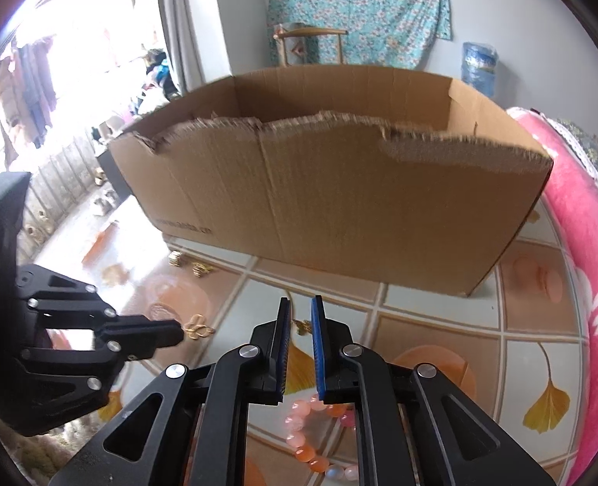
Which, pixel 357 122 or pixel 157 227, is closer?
pixel 357 122

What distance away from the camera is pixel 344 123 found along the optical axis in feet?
0.286

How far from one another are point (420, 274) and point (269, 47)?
210.3 cm

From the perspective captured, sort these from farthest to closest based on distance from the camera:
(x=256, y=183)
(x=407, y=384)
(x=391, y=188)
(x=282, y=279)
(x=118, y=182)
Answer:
(x=118, y=182) → (x=282, y=279) → (x=256, y=183) → (x=391, y=188) → (x=407, y=384)

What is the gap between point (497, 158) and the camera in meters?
0.069

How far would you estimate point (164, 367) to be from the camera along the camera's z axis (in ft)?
0.443

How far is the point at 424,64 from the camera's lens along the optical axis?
3.789 feet

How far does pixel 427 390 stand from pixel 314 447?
0.085 m

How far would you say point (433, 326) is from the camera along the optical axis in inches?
5.30

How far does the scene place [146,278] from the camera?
19.3 cm

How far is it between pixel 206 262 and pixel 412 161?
17.5cm

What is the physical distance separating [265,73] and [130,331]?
0.340 metres

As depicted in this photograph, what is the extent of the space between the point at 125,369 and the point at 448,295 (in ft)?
0.839

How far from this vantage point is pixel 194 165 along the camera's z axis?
135 mm

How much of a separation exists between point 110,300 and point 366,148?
0.826 ft

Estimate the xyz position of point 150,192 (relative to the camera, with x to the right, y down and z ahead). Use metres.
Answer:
(-0.130, -0.045, 0.177)

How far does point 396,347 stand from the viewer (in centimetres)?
13.0

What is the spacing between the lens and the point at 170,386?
0.198 ft

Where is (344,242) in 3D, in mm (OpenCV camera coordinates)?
(28, 0, 145)

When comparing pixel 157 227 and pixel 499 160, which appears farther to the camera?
pixel 157 227

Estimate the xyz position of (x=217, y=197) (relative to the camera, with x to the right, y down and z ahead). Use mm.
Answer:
(-55, -31, 152)

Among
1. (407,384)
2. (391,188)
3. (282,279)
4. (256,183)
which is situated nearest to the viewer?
(407,384)

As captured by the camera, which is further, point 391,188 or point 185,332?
point 185,332
